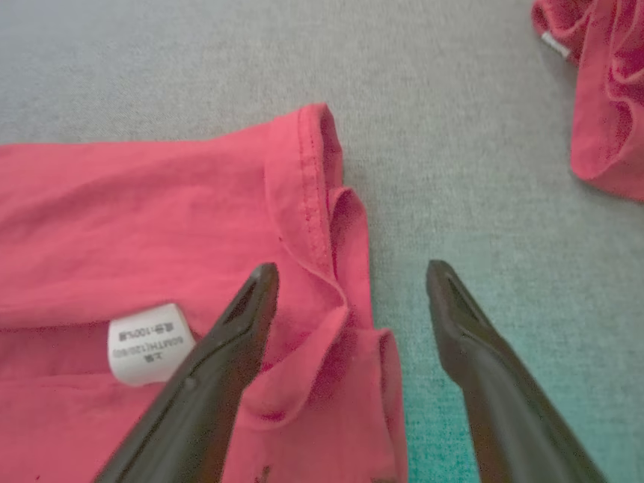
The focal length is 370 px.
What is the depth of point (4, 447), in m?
0.118
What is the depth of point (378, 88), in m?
0.181
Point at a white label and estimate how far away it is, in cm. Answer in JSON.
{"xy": [151, 343], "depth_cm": 10.9}
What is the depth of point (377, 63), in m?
0.191
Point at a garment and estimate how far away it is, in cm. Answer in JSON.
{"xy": [37, 238], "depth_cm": 13.5}
